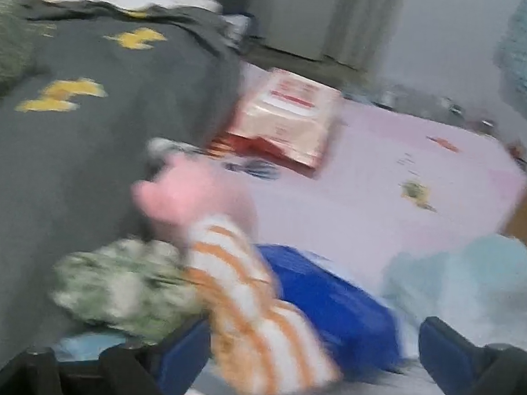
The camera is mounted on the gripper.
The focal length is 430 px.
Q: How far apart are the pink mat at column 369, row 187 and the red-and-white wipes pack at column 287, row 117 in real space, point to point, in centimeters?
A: 13.0 centimeters
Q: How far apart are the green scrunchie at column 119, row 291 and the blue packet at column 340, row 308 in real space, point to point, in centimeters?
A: 12.5 centimeters
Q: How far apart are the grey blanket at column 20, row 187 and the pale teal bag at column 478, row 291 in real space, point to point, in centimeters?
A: 32.7 centimeters
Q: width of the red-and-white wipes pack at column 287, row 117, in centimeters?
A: 11.7 centimeters
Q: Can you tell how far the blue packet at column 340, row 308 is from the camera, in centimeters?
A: 24.5 centimeters
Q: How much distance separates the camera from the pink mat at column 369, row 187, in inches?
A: 20.7 inches
